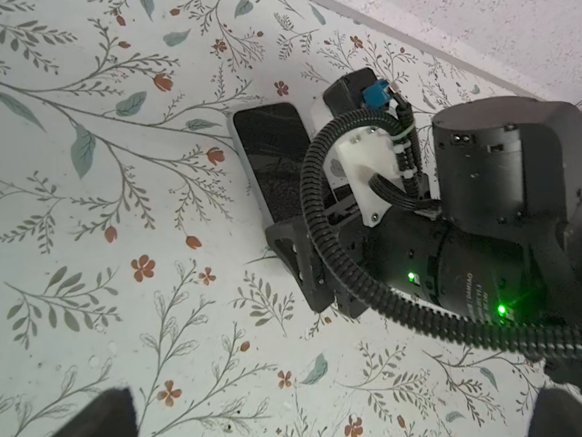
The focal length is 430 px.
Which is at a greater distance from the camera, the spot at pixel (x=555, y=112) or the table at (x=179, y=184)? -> The table at (x=179, y=184) is the more distant one.
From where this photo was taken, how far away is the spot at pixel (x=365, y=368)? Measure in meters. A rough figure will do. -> Roughly 0.37 m from the viewpoint.
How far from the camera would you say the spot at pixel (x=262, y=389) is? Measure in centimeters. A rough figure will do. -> About 33 cm.
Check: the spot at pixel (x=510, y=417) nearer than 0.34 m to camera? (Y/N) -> N.
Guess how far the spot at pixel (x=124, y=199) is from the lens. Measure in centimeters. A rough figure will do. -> It's roughly 33 cm from the lens.
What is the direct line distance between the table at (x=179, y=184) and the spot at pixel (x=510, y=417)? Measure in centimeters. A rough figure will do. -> Roughly 38 cm in a straight line.
